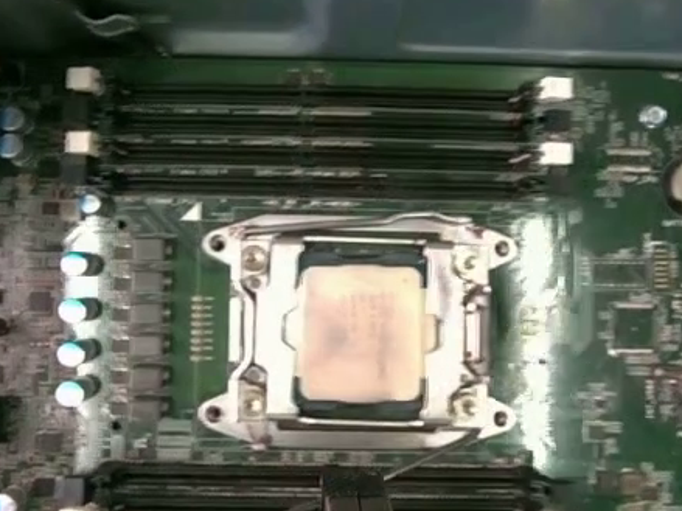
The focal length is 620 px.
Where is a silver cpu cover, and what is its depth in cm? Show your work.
Pixel: (361, 330)
Opposite edges: (230, 328), (488, 333)
Apparent size = sqrt((488 - 230)^2 + (333 - 328)^2) = 258 px
Actual size ≈ 8.3 cm
Depth = focal length * actual size / apparent size = 620 * 8.3 / 258 = 19.9 cm
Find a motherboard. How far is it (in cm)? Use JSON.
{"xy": [199, 283], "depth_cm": 20.3}
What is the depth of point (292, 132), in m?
0.203
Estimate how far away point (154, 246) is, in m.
0.196
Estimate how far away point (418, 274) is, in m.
0.198
